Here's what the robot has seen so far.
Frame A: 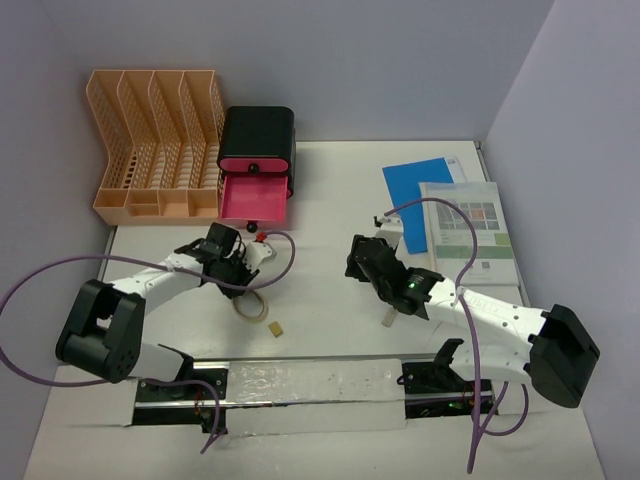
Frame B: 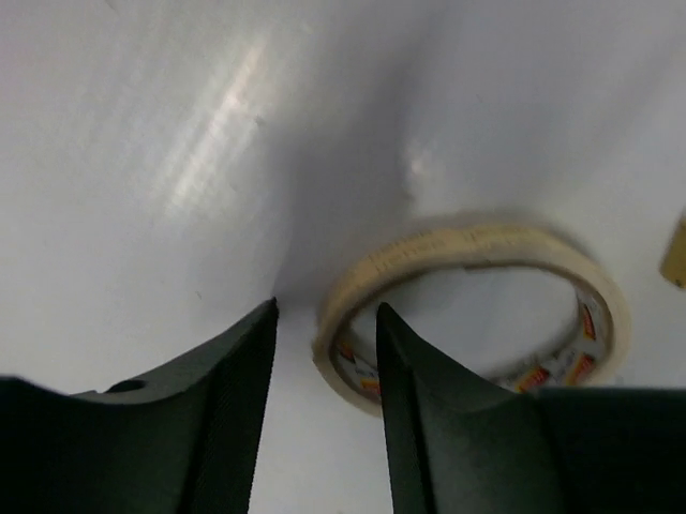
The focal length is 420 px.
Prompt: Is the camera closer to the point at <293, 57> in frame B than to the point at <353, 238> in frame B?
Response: Yes

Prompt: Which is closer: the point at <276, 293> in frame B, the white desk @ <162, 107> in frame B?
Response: The white desk @ <162, 107> in frame B

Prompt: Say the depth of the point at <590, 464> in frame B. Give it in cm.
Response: 3.0 cm

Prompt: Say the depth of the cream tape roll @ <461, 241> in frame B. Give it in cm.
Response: 12.9 cm

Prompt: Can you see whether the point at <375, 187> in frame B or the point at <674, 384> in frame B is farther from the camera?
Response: The point at <674, 384> in frame B

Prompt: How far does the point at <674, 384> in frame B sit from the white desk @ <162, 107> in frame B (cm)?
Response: 20.9 cm

